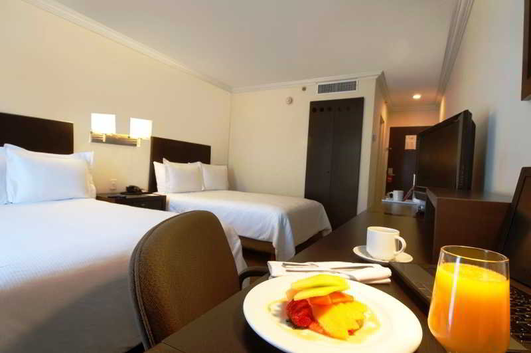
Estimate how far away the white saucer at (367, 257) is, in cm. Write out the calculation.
Edges: (352, 250), (412, 260)
Actual span across the view ≈ 16.8 cm
Span in the image = √((412 - 352)² + (260 - 250)²) = 61 px
Focal length ≈ 260 px
Distance from the camera = focal length · actual span / span in the image = 260 · 16.8 / 61 = 71.6 cm
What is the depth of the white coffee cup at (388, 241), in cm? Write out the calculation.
Edges: (365, 244), (406, 244)
Actual span across the view ≈ 10.7 cm
Span in the image = 406 - 365 = 41 px
Distance from the camera = focal length · actual span / span in the image = 260 · 10.7 / 41 = 67.9 cm
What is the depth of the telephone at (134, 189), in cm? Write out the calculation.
Edges: (125, 189), (142, 189)
Actual span across the view ≈ 21.4 cm
Span in the image = 142 - 125 = 17 px
Distance from the camera = focal length · actual span / span in the image = 260 · 21.4 / 17 = 327.3 cm
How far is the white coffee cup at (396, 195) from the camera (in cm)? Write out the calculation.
Edges: (388, 195), (403, 195)
Actual span across the view ≈ 12.6 cm
Span in the image = 403 - 388 = 15 px
Distance from the camera = focal length · actual span / span in the image = 260 · 12.6 / 15 = 218.4 cm
